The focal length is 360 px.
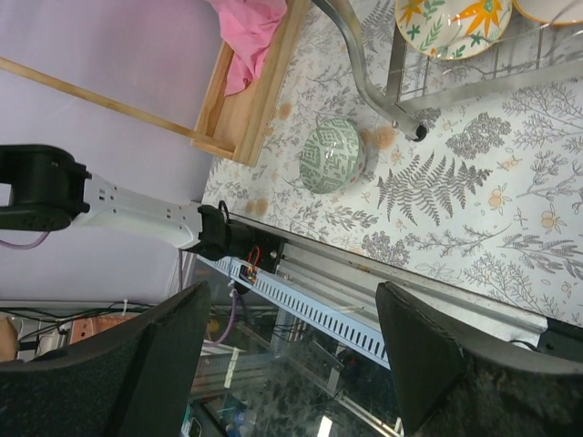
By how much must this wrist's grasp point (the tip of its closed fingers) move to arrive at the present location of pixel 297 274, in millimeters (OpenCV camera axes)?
(6, 71, 473)

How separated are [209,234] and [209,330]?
281 mm

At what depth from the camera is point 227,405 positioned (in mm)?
699

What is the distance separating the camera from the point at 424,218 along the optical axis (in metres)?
0.47

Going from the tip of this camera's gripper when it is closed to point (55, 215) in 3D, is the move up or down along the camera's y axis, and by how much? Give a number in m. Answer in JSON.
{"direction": "up", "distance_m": 0.027}

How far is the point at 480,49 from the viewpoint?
41.3cm

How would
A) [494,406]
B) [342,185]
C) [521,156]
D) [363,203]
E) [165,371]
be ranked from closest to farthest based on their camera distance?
[494,406] < [165,371] < [521,156] < [342,185] < [363,203]

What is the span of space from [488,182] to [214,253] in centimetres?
45.0

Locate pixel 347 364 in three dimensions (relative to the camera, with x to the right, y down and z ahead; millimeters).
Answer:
(77, 206, 517)

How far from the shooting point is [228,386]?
70.8 centimetres

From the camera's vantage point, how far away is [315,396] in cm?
54.7

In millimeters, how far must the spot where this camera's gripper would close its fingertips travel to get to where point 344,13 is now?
230

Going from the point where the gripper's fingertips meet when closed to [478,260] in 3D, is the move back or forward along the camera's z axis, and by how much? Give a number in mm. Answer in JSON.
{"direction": "forward", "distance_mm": 264}

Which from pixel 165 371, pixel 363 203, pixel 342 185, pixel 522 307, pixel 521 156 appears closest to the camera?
pixel 165 371

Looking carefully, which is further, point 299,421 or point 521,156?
point 299,421

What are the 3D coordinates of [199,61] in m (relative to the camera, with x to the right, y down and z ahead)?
(-0.239, -0.408, 0.895)

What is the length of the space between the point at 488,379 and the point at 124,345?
71 mm

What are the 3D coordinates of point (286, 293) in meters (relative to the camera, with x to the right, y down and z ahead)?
(-0.014, 0.125, 0.632)

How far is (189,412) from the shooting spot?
0.77 m

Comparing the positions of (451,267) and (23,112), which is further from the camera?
(23,112)

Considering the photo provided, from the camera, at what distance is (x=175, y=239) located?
582 mm

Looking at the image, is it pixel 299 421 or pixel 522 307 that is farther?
pixel 299 421

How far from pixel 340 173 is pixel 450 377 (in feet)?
1.69

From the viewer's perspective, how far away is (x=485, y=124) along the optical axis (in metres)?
0.43

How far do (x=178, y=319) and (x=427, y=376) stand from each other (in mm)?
72

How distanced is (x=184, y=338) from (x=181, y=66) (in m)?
0.90

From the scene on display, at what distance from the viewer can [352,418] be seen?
1.622ft
